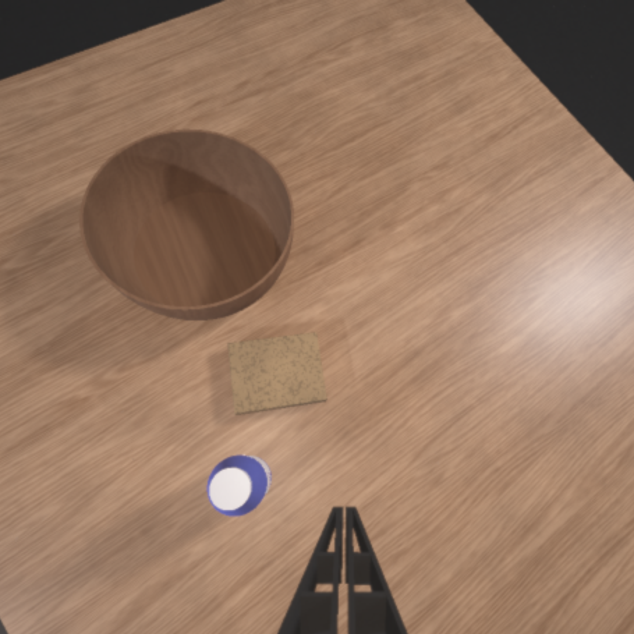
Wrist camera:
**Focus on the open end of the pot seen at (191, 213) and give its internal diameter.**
Approximately 0.208 meters

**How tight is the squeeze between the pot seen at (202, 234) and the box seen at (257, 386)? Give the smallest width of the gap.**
Approximately 0.029 meters

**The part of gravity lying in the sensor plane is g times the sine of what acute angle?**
Approximately 19 degrees

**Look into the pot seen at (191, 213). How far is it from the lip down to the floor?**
Approximately 0.083 meters

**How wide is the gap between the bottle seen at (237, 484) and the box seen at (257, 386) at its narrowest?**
Approximately 0.045 meters

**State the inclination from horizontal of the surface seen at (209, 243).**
Approximately 0 degrees

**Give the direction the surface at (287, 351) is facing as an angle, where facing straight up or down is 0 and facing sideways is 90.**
Approximately 0 degrees

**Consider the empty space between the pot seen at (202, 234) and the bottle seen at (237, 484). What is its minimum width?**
Approximately 0.145 meters

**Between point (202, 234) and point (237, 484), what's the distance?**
Approximately 0.330 meters

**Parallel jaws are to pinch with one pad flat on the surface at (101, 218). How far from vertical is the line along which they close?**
Approximately 82 degrees

